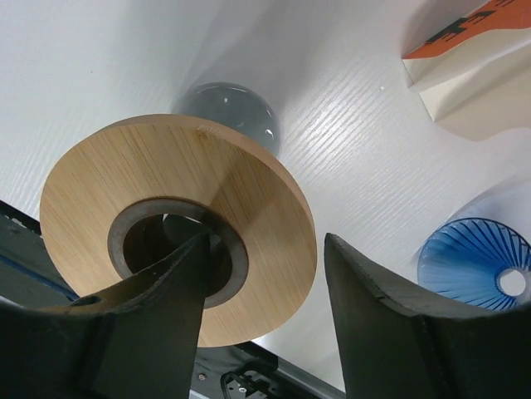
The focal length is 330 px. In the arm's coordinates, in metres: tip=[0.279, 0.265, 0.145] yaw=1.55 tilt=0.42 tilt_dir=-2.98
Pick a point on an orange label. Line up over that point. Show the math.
Orange label: at (500, 14)
Where the gripper would land: (266, 238)
Gap right in the picture: about 0.119 m
Gap up in the picture: about 0.092 m
Picture right, in the arm's axes = (cos(yaw), sin(yaw)) = (cos(1.55), sin(1.55)) = (0.021, 1.000)
Picture up, in the arm's axes = (-sin(yaw), cos(yaw)) = (-1.000, 0.021)
Move = gap right * picture right + gap up * picture up = 0.119 * (0.021, 1.000) + 0.092 * (-1.000, 0.021) = (-0.090, 0.121) m
New position = tip + move = (0.279, 0.265) + (-0.090, 0.121) = (0.189, 0.386) m
Distance to move = sqrt((-0.090)^2 + 0.121^2) = 0.151 m
Lined up before moving (within 0.02 m)? 0.151 >= 0.02, so no
